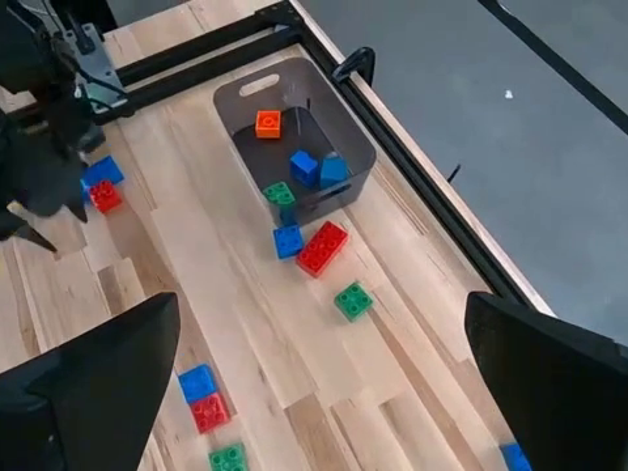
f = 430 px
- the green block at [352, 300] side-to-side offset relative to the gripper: Right by 0.062 m.
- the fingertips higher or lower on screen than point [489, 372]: Higher.
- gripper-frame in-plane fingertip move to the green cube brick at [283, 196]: Left by 0.016 m and down by 0.086 m.
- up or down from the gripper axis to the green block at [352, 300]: Down.
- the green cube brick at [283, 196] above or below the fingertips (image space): Above.
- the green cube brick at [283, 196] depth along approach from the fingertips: 0.426 m.
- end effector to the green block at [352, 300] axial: 0.328 m.
